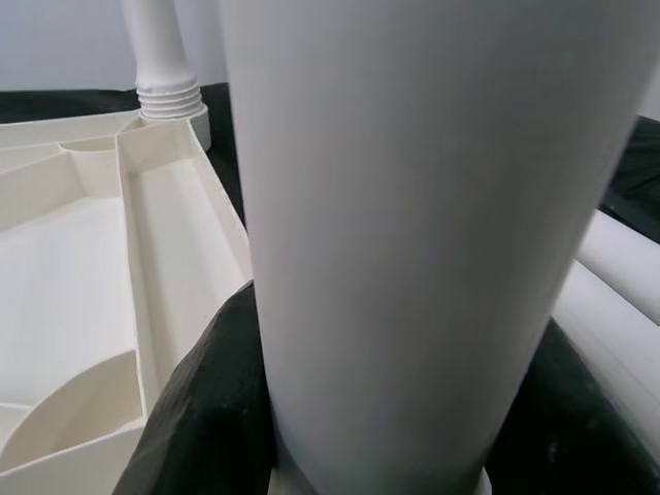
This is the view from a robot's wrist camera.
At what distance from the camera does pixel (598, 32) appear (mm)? 39mm
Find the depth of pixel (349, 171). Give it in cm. 4.9cm
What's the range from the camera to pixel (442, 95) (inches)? 1.7in
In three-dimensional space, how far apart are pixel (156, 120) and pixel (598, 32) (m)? 0.371m
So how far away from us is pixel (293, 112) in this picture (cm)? 4.9cm
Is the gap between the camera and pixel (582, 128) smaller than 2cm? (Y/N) N
